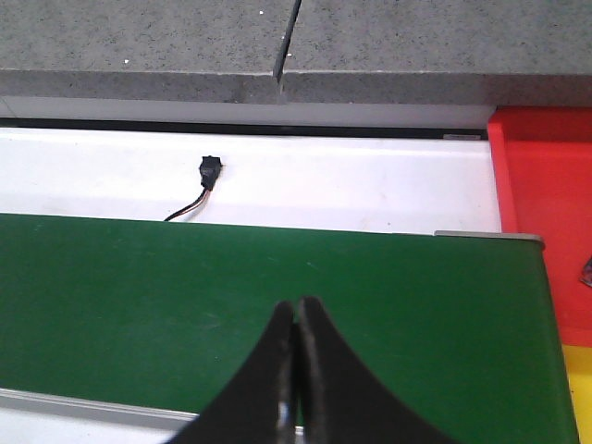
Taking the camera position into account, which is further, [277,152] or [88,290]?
[277,152]

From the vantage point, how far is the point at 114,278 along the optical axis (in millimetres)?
365

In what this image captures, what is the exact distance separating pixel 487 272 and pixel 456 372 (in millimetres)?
79

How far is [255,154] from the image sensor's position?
52.7 cm

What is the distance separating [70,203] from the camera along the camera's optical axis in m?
0.512

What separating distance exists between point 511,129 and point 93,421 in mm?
479

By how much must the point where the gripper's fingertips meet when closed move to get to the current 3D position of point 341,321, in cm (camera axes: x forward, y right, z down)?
(20.6, 3.2, 4.6)

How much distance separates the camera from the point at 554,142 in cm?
48.3

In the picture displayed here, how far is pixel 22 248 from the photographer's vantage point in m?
0.394

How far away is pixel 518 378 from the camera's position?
0.950ft

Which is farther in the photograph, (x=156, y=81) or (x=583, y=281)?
(x=156, y=81)

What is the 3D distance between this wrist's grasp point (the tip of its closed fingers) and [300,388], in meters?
0.027

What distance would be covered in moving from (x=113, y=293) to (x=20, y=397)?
9.0 centimetres

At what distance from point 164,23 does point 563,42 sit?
16.70 inches

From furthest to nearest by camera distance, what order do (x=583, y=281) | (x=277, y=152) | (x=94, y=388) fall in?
(x=277, y=152)
(x=583, y=281)
(x=94, y=388)

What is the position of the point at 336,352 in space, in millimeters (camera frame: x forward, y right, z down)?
(85, 8, 26)

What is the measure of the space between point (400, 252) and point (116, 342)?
8.68 inches

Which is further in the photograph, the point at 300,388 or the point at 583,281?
the point at 583,281

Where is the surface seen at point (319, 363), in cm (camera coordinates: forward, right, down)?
(8.2, 0.5, 2.7)

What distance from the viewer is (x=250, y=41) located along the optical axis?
497 millimetres

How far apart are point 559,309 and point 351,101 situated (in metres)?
0.268

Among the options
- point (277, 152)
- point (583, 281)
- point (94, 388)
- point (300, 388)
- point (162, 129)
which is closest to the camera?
point (300, 388)

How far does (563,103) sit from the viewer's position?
1.432ft

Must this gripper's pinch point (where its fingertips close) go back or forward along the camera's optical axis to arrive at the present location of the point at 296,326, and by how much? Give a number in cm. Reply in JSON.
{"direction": "back", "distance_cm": 2.0}

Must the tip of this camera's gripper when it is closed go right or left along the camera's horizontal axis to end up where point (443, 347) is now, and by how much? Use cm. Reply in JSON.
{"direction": "right", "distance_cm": 9.8}

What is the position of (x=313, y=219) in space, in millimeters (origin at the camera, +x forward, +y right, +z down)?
(462, 21, 8)

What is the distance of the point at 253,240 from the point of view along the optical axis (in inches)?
14.59
